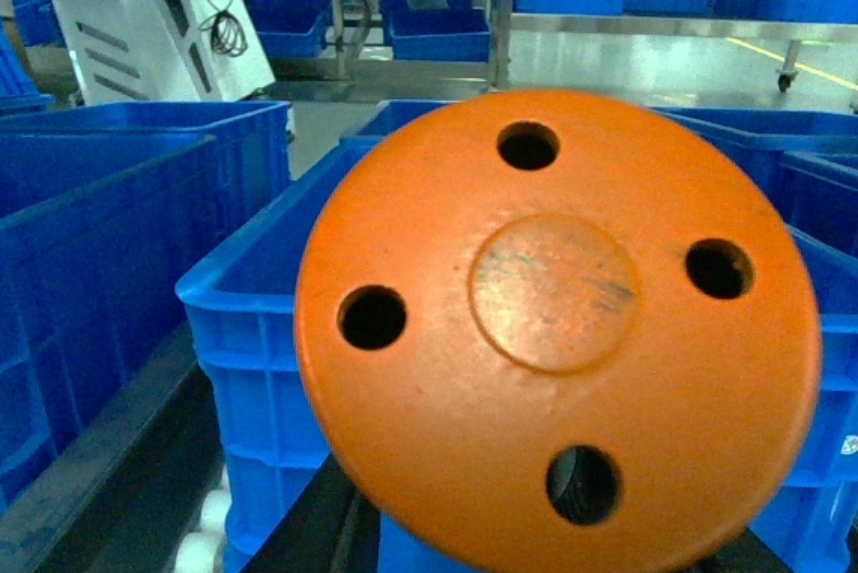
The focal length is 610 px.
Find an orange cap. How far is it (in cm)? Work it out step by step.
Position in the image: (556, 336)
Opposite edges: (320, 218), (796, 456)
Apparent size = sqrt((796 - 320)**2 + (456 - 218)**2) = 532 px
True size ~ 6.3 cm
Distance from the camera = focal length * true size / apparent size = 610 * 6.3 / 532 = 7.2 cm
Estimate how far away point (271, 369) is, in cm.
24.9
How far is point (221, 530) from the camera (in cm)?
35.5
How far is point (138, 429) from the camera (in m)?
0.39
